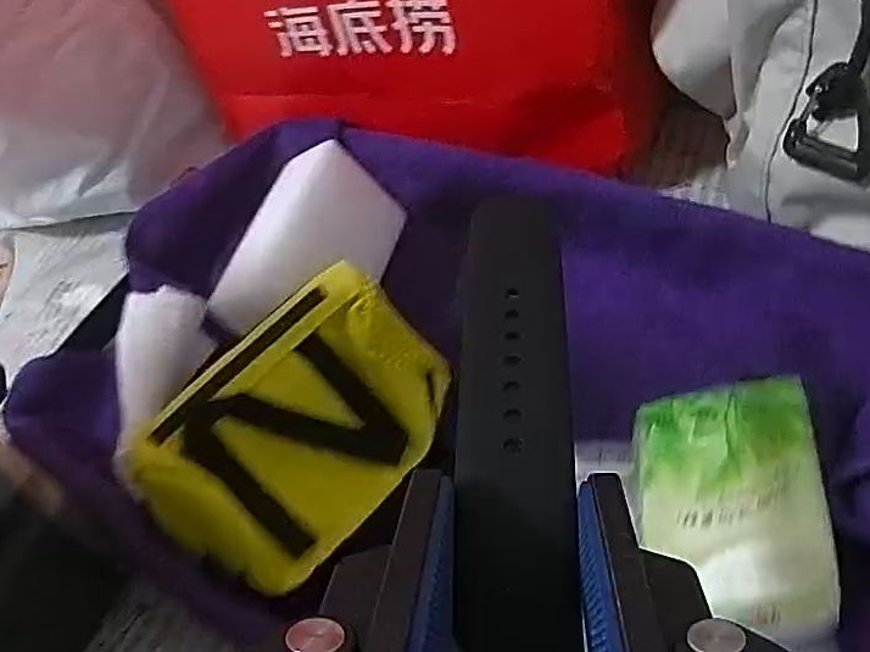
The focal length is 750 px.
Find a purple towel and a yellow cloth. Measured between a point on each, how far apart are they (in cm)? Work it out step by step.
Purple towel: pixel (685, 295), depth ≈ 28.6 cm
Yellow cloth: pixel (306, 422), depth ≈ 23.6 cm
Offset in the image plane ≈ 14.1 cm
Depth offset = 28.6 − 23.6 = 5.0 cm
Total distance = √(offset in the image plane² + depth offset²) = √(14.1² + 5.0²) = 15.0 cm
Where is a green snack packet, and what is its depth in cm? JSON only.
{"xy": [726, 461], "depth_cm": 20.7}
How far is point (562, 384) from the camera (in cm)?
13.7
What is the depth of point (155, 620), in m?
0.232
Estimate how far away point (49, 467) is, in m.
0.220
